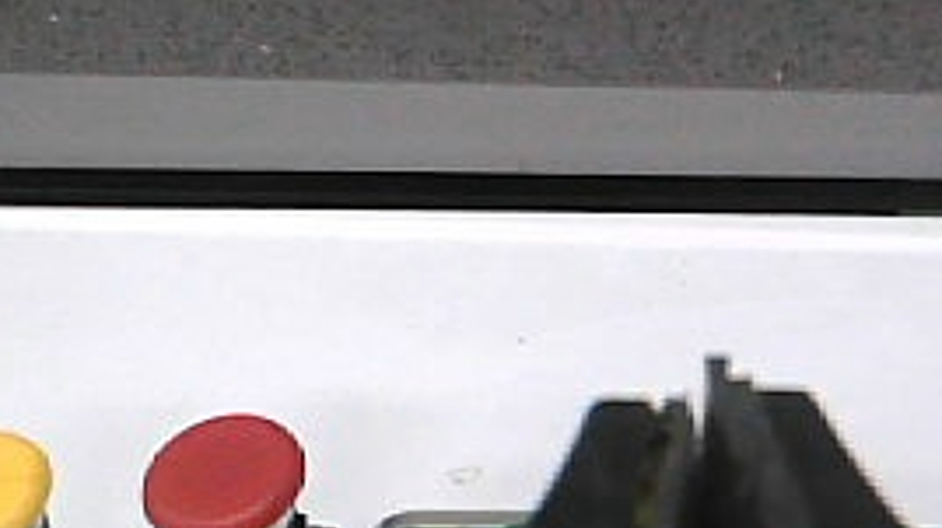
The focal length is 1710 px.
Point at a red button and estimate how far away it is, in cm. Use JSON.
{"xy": [222, 484], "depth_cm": 41.6}
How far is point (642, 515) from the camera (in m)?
0.10
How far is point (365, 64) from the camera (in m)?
0.56
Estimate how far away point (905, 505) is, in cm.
49.5
